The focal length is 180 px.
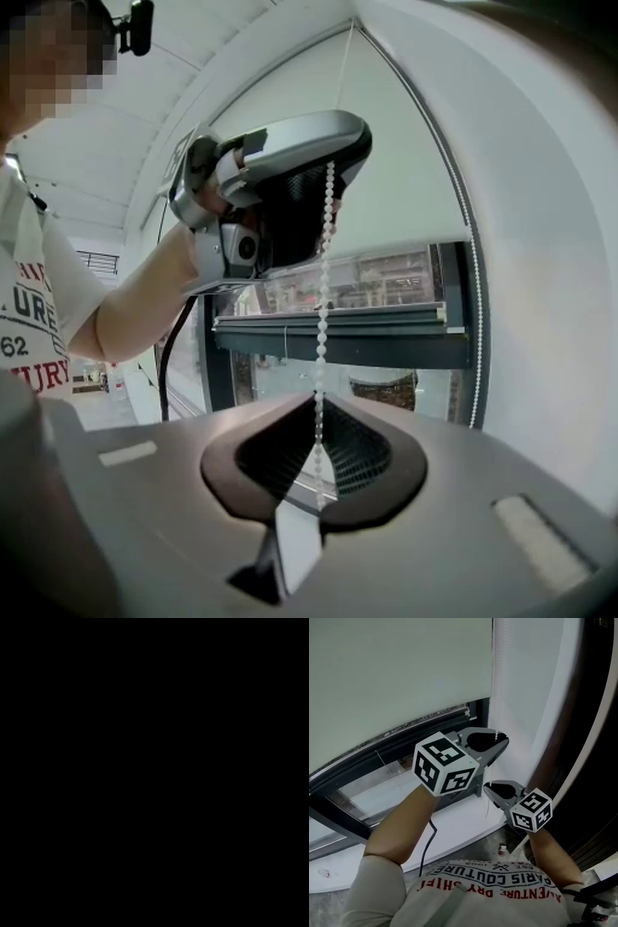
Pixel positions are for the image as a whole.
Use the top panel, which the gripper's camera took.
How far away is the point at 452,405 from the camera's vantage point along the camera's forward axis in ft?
1.043

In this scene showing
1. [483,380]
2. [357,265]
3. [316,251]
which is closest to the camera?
[316,251]

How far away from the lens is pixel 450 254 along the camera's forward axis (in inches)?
10.94

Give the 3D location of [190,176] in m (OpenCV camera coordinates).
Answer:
(-0.090, -0.097, 0.105)

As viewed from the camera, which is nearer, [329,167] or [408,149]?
[329,167]

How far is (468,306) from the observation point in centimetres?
26.4

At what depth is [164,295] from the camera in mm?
161

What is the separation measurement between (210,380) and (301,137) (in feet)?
2.758

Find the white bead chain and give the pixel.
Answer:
[323,302]

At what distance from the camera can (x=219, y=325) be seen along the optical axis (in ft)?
2.286

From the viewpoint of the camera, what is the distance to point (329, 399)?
0.308 ft

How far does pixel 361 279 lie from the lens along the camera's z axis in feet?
1.412

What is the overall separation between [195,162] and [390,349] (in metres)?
0.412

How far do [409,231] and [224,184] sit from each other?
29.3cm

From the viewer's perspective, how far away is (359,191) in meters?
0.322

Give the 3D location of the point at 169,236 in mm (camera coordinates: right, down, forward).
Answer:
(-140, -72, 152)

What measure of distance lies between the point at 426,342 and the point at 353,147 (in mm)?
346
